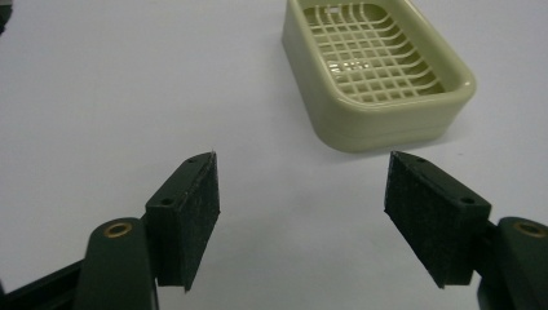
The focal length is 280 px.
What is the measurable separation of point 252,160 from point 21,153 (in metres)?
0.123

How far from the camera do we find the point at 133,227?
0.065 meters

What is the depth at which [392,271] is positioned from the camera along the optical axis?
0.406 feet

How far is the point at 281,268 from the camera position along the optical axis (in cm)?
12.3

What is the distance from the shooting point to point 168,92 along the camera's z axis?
0.581 feet

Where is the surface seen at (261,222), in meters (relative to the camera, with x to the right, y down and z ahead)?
(-0.006, 0.032, 0.133)

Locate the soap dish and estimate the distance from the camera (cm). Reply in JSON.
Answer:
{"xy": [375, 71], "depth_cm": 17.0}

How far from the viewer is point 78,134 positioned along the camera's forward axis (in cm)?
15.6

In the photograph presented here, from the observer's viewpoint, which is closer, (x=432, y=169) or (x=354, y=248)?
(x=432, y=169)

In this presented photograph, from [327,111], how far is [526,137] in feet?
0.425

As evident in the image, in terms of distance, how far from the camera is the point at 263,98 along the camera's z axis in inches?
6.98

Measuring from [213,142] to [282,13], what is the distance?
0.453ft

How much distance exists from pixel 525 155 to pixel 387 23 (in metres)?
0.120

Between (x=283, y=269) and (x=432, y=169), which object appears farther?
(x=283, y=269)

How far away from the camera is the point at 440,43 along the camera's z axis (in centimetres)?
16.5

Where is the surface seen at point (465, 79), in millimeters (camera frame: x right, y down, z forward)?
(102, -40, 147)

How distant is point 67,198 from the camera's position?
0.446ft

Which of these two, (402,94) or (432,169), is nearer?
(432,169)
